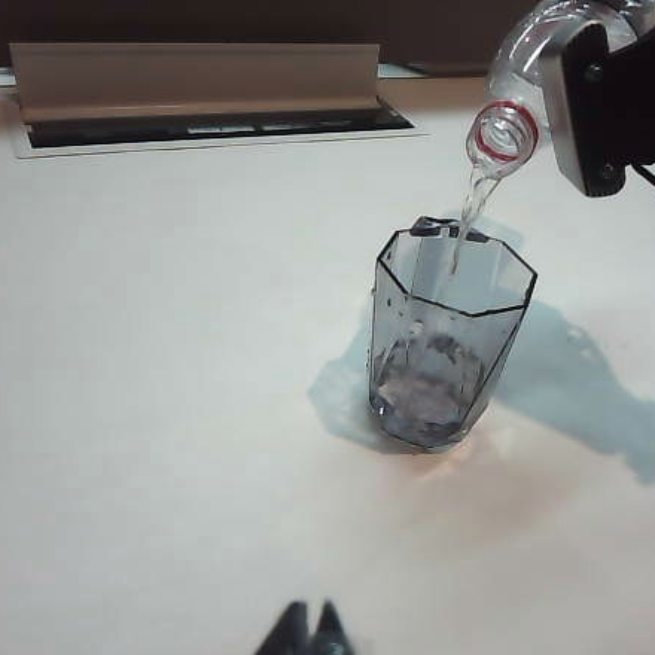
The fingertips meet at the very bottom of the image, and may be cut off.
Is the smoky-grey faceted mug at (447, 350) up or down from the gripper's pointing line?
down
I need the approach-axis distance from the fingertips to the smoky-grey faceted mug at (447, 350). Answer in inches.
9.0 in
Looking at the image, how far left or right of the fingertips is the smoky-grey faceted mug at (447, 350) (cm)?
right 4.2 cm
